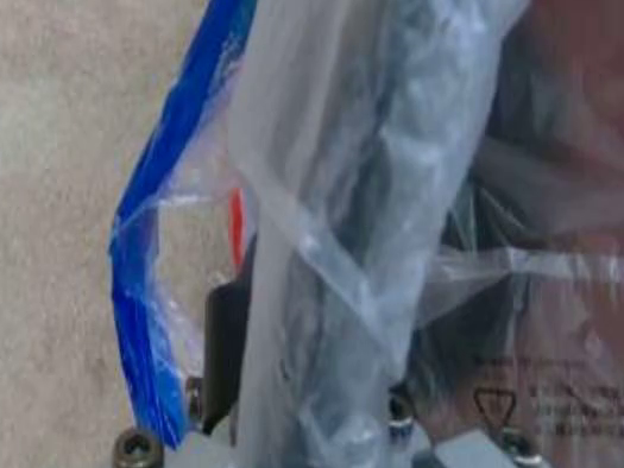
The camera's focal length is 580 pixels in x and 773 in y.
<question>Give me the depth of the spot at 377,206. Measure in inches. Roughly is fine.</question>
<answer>3 inches</answer>
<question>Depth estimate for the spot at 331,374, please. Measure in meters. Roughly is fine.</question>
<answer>0.08 meters</answer>
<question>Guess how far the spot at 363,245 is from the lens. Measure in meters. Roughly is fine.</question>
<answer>0.07 meters</answer>
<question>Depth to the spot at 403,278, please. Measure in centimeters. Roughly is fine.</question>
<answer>8 centimeters</answer>
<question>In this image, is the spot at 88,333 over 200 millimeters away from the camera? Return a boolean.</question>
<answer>True</answer>
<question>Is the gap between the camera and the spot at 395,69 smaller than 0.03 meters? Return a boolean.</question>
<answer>False</answer>
